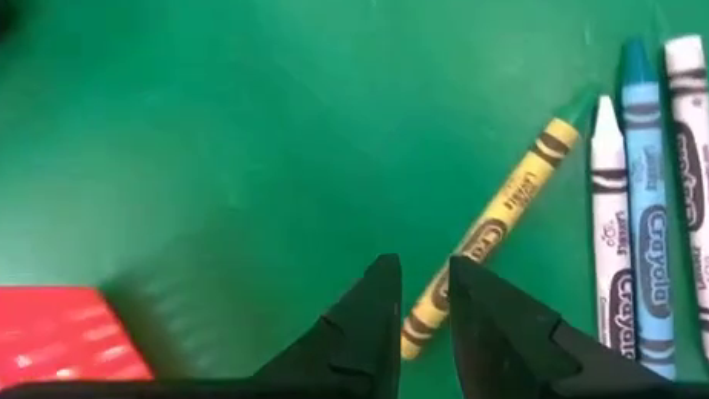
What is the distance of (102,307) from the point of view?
0.16m

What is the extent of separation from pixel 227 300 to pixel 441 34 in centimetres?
10.2

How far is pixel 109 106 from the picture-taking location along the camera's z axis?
16.3 centimetres

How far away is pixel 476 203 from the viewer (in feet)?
0.46

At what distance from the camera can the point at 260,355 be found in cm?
15.5

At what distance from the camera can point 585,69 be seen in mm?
131

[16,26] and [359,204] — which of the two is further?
[16,26]

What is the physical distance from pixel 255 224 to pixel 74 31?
0.289 feet

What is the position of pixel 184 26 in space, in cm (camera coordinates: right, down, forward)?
(-5.3, -5.4, 15.6)

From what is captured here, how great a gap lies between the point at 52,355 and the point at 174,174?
5.9cm

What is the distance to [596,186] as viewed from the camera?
0.416 feet

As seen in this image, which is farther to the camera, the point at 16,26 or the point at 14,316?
the point at 16,26

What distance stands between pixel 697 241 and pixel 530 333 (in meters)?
0.08

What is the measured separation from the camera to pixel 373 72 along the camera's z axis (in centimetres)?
14.4

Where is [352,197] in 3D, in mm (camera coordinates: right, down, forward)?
(-1, -1, 147)

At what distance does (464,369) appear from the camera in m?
0.09

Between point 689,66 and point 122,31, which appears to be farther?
point 122,31

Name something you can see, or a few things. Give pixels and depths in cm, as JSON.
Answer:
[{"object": "blue crayon", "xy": [645, 218], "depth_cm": 12.3}, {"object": "yellow crayon", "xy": [499, 218], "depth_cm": 13.2}]
